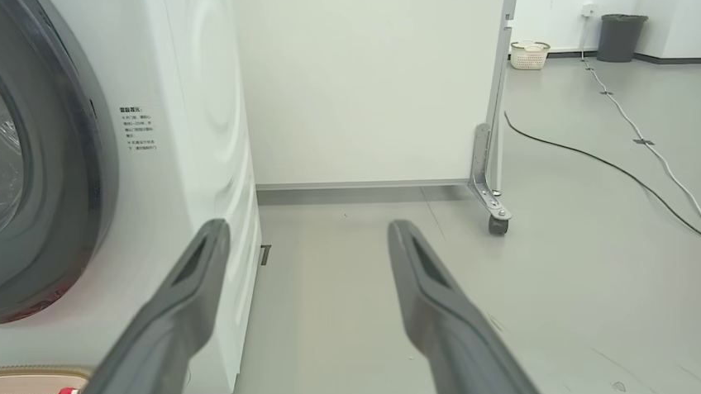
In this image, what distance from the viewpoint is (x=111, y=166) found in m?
0.379

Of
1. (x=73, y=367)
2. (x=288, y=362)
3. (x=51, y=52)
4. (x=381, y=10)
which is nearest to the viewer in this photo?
(x=51, y=52)

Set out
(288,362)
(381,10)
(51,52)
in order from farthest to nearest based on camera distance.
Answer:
(381,10) > (288,362) > (51,52)

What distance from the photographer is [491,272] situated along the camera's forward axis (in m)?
0.908

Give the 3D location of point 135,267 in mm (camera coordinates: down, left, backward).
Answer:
(85, 260, -458)

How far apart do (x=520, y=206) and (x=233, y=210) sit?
0.836m

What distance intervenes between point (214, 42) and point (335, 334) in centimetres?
52.6

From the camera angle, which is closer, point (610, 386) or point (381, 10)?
point (610, 386)

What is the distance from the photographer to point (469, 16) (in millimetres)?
959

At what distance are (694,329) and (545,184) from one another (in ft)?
1.949

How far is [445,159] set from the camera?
1.129m

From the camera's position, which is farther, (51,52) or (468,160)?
(468,160)

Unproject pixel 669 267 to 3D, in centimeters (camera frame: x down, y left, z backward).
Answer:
(14.6, -64.7, -90.0)

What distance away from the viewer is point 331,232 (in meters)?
1.069

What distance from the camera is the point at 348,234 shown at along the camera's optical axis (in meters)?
1.060

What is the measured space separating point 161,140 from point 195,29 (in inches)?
6.38

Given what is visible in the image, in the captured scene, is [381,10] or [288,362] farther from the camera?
[381,10]

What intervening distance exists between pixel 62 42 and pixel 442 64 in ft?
2.750

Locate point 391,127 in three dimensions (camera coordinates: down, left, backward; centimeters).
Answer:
(-17.6, -9.9, -107.9)

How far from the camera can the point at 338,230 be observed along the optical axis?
108.5 centimetres

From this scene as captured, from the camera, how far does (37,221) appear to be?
1.229ft

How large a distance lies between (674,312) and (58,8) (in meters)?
1.017

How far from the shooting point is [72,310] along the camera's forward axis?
0.476m
